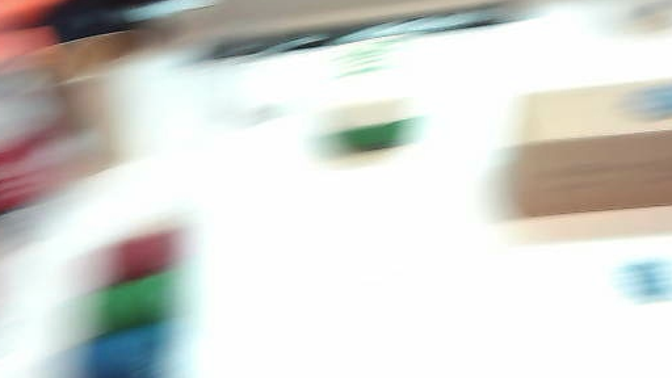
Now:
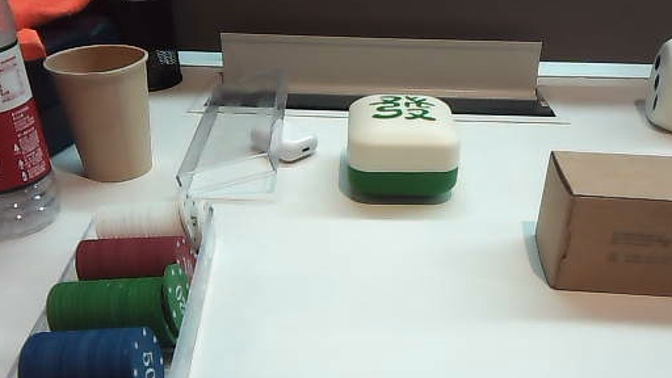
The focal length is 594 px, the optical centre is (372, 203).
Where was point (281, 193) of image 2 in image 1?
[272, 151]
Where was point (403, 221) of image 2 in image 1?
[387, 165]
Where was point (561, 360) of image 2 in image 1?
[531, 285]
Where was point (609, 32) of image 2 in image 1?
out of view
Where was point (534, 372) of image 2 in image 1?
[509, 299]
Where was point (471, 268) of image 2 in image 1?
[451, 206]
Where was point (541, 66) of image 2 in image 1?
out of view
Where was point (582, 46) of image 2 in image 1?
out of view
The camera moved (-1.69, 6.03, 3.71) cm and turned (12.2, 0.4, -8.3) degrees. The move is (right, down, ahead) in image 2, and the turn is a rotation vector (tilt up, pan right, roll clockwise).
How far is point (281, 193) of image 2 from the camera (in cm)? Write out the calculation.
In image 1: (272, 151)
Lens distortion: small
Without the rotation = (272, 151) rotated by (-12.2, -0.4, 8.3) degrees = (267, 263)
Parallax in y = 263 - 193 = 70 px
Pixels from centre = 263 - 203 = 60 px
Depth = (focal length * move down - pixels from centre * move ahead) / parallax = (594 * 6.03 - 60 * 3.71) / 70 = (3581.82 - 222.6) / 70 = 3359.22 / 70 = 48.0 cm
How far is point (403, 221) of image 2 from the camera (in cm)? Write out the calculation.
In image 1: (387, 165)
Lens distortion: small
Without the rotation = (387, 165) rotated by (-12.2, -0.4, 8.3) degrees = (379, 294)
Parallax in y = 294 - 221 = 73 px
Pixels from centre = 294 - 203 = 91 px
Depth = (focal length * move down - pixels from centre * move ahead) / parallax = (594 * 6.03 - 91 * 3.71) / 73 = (3581.82 - 337.61) / 73 = 3244.21 / 73 = 44.4 cm
